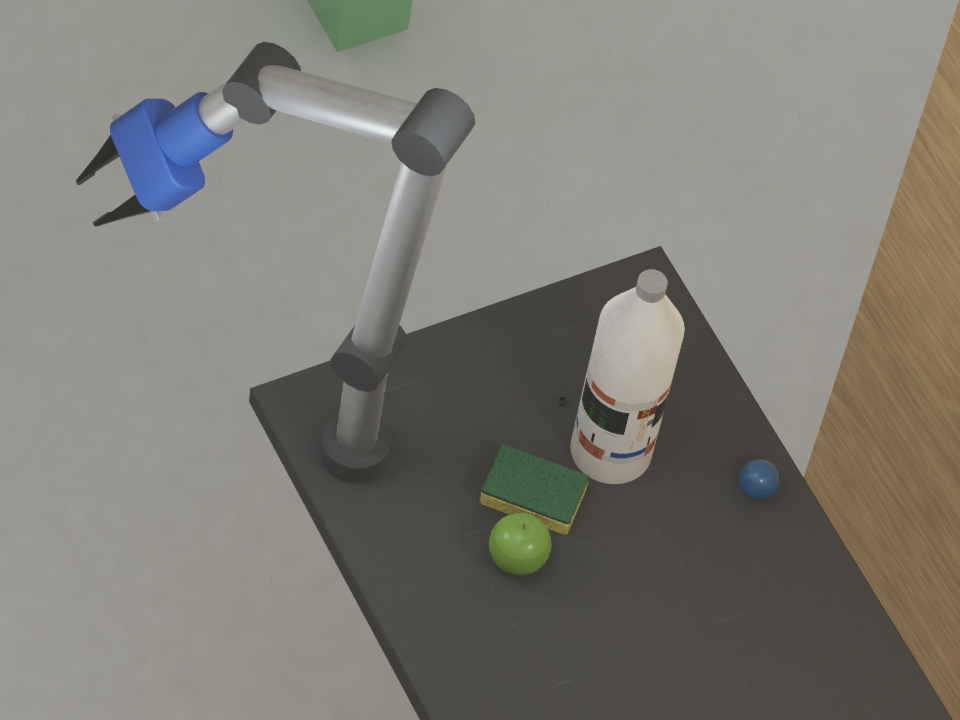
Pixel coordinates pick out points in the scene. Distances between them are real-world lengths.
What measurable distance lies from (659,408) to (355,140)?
1.432m

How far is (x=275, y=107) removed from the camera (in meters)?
3.840

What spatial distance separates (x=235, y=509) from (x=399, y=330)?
1.117 meters

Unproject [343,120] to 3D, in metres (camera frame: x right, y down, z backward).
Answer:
(-0.131, -0.229, -3.728)

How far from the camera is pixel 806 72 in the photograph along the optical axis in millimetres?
5539

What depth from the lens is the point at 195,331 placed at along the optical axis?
5.176 m

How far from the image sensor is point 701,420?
4.196 meters

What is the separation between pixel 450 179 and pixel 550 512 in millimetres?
1355

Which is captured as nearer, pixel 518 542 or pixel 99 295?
pixel 518 542

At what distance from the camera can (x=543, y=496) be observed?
4.087 metres

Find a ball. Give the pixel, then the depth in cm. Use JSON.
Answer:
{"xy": [759, 479], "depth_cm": 411.4}

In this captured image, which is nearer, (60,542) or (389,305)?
(389,305)

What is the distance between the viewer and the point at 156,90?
17.705 ft

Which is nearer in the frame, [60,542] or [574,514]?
[574,514]

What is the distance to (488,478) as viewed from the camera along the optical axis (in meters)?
4.092

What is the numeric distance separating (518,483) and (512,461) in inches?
1.09

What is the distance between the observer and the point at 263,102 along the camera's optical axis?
3.853 m

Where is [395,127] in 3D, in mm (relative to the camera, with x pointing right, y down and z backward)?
(-79, -218, -3651)
